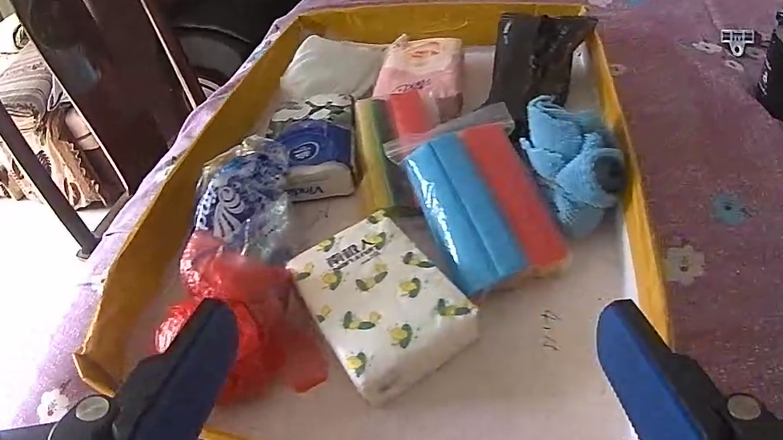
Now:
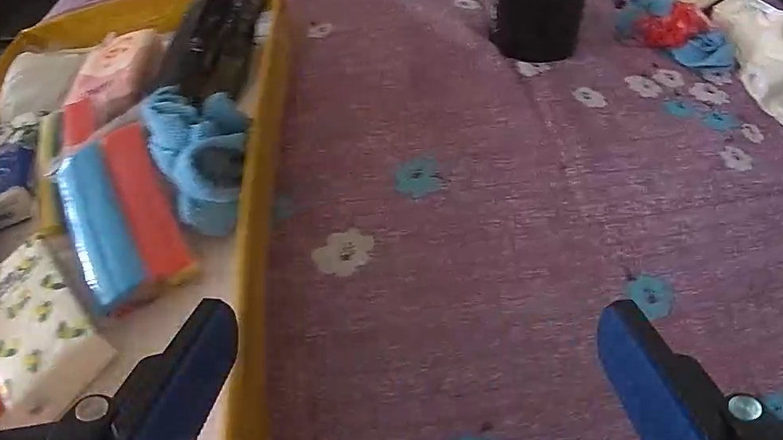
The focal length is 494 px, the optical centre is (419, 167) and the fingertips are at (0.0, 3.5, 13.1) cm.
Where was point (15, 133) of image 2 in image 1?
[319, 110]
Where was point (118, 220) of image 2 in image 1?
[494, 210]
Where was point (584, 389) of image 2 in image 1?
out of view
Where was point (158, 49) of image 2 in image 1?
[462, 59]
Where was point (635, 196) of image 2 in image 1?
out of view
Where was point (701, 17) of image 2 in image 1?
out of view
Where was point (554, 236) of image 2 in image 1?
out of view
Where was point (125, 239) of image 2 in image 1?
[502, 229]
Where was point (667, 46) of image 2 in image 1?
out of view
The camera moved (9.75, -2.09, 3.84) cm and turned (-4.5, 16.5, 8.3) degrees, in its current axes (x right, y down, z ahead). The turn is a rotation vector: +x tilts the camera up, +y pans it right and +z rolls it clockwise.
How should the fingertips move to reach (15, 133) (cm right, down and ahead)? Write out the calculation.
Match in image 1: (319, 110)
Lens distortion: too large to triangulate
Depth: about 22.6 cm
Right of the camera: about -24.7 cm
Down from the camera: about -2.1 cm
Offset = (right, down, depth) - fingertips = (-24.7, -2.1, 22.6) - (0.0, 3.5, 13.1) = (-24.7, -5.6, 9.5) cm
Between the fingers? no
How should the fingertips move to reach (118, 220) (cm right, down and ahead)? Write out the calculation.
Match in image 1: (494, 210)
Lens distortion: too large to triangulate
Depth: about 17.9 cm
Right of the camera: about -12.7 cm
Down from the camera: about 2.2 cm
Offset = (right, down, depth) - fingertips = (-12.7, 2.2, 17.9) - (0.0, 3.5, 13.1) = (-12.7, -1.3, 4.8) cm
Between the fingers? no
